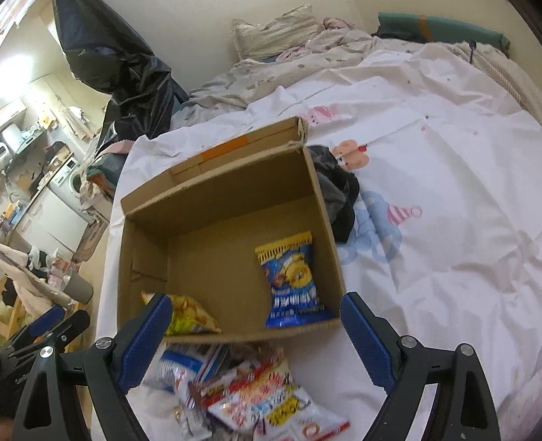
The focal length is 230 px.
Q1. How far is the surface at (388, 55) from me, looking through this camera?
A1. Approximately 0.583 metres.

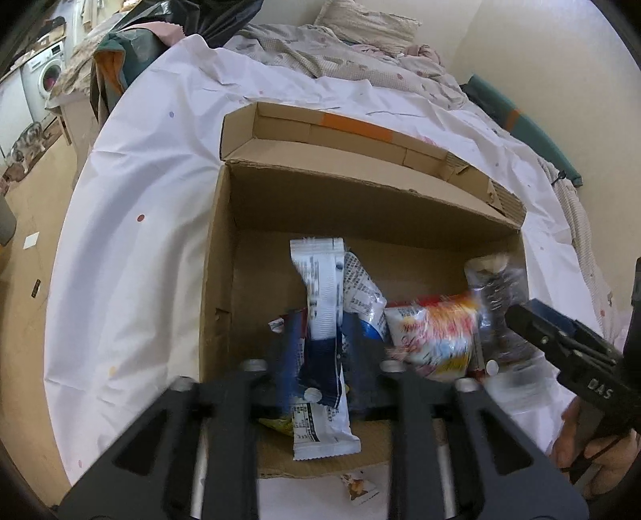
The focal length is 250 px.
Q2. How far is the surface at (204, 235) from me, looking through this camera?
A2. Approximately 0.247 metres.

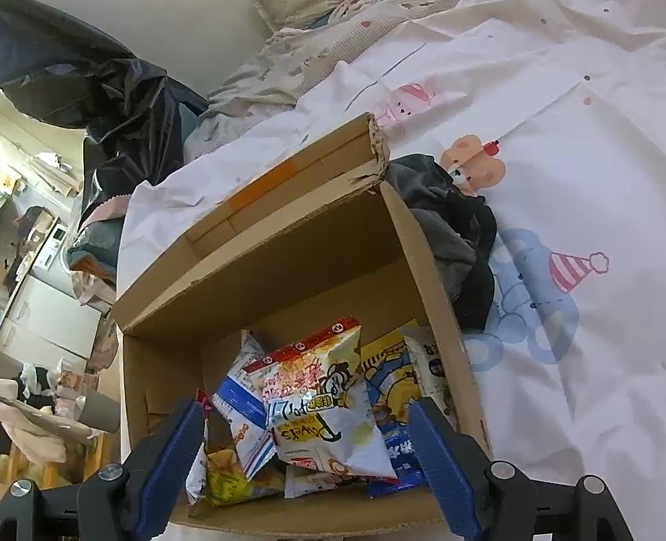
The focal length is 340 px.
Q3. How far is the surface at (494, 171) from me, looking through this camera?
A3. Approximately 0.313 metres.

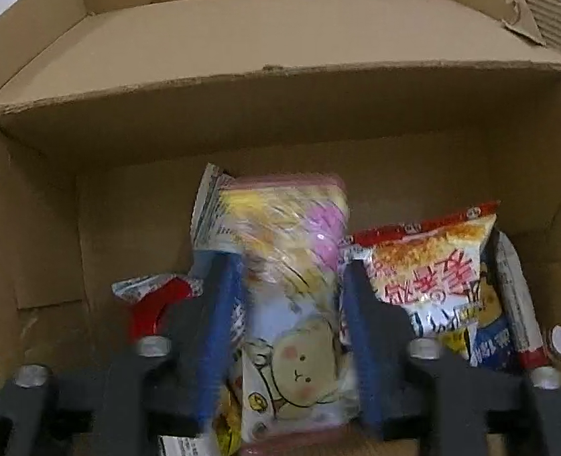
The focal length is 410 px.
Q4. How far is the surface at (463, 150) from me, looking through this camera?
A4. Approximately 0.253 metres.

